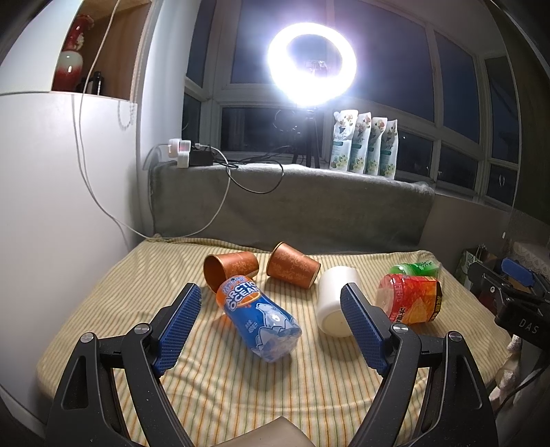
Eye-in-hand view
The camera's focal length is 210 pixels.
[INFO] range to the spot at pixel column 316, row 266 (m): 0.366
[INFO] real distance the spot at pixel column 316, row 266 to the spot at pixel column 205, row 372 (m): 0.251
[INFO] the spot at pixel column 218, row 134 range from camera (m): 1.181
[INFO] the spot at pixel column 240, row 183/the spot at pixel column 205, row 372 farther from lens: spot at pixel column 240, row 183
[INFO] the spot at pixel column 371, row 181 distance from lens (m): 0.514
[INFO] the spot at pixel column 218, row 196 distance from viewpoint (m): 0.521
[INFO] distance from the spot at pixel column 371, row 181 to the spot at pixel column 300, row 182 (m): 0.197
